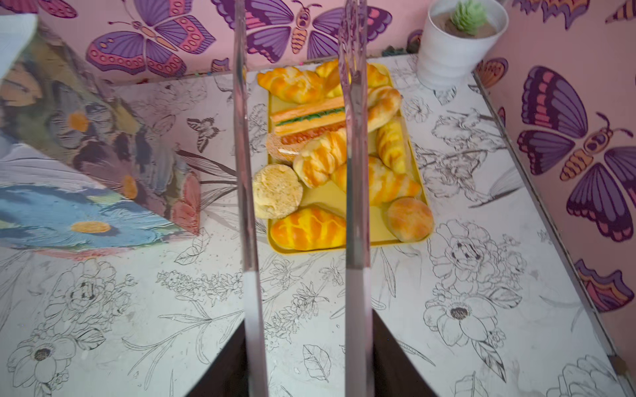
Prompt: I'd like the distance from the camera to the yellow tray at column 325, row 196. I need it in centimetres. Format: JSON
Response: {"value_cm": 39.3}

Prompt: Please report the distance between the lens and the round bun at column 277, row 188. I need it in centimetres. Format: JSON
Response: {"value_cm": 34.5}

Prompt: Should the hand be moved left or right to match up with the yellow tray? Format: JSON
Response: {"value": "right"}

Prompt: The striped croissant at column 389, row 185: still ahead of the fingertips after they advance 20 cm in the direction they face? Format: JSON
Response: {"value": true}

